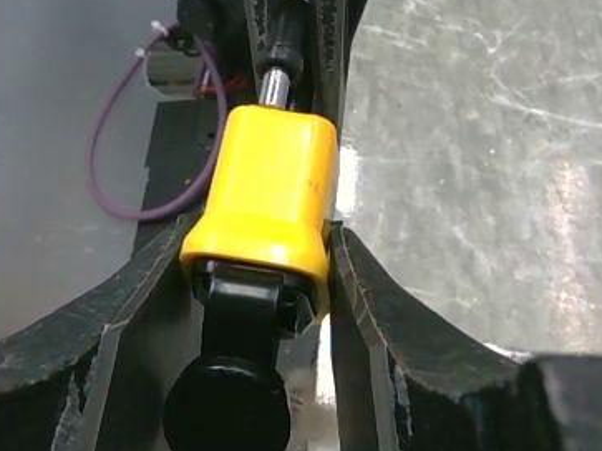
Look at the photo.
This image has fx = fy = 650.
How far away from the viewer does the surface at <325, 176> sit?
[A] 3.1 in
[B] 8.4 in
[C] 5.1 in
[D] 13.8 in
[C]

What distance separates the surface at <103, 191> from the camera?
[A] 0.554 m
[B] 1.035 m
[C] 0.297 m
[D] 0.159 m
[A]

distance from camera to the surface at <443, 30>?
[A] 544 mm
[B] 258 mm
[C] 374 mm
[A]

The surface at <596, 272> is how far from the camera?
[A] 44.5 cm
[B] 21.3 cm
[A]

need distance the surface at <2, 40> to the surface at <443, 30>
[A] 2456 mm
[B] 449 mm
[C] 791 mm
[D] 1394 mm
[B]

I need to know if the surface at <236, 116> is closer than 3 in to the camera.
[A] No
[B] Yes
[A]

